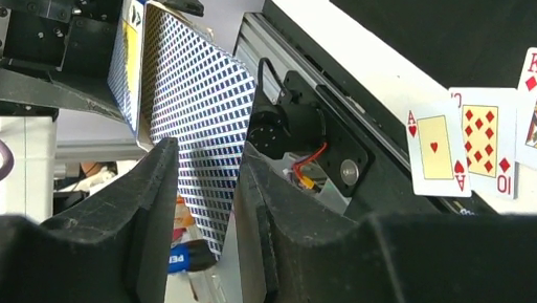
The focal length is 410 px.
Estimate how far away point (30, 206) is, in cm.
43.4
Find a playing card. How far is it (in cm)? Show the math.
Position in the image: (533, 137)
Endpoints: (533, 48), (533, 167)
Size in the image = 167 - 48 = 119 px
Physical size ≈ 8.9 cm
Distance from the camera = focal length × physical size / size in the image = 410 × 8.9 / 119 = 30.7 cm
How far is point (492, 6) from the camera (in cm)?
33.8
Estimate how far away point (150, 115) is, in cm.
19.2
